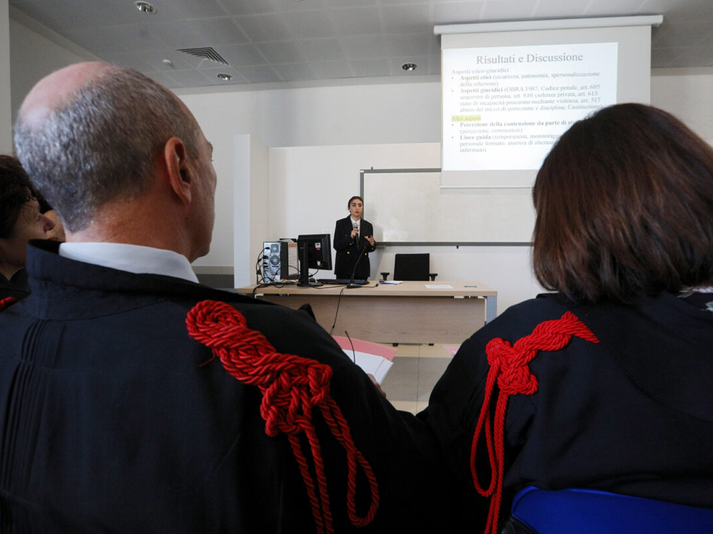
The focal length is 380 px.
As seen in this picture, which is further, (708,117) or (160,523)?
(708,117)

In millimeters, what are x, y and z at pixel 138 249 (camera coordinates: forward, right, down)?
(515, -285, -23)

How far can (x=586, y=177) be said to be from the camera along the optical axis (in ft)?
1.85

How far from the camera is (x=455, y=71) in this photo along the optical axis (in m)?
3.86

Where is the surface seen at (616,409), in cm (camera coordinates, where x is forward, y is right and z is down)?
(48, 34, 19)

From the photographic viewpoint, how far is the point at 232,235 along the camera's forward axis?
554cm

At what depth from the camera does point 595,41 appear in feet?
11.9

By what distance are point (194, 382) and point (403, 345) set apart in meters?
3.51

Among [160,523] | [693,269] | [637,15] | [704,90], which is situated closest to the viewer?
[160,523]

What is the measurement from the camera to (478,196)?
4.53 metres

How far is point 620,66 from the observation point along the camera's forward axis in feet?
11.9

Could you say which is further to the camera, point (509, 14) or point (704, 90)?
point (704, 90)

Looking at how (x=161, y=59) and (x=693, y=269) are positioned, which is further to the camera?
(x=161, y=59)

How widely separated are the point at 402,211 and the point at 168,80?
3.64 metres

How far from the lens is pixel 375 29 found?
388cm

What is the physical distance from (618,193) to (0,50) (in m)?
3.84

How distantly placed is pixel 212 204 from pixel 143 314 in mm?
245

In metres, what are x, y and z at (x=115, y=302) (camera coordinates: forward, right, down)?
(0.47, -0.28, 0.04)

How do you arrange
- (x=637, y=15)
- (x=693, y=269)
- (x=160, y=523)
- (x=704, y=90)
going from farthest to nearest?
(x=704, y=90)
(x=637, y=15)
(x=693, y=269)
(x=160, y=523)

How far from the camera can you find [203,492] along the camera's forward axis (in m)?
0.42

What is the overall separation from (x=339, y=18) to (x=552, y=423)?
421 cm

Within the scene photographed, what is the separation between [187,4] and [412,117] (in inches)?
108

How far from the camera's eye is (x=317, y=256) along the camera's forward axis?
286cm
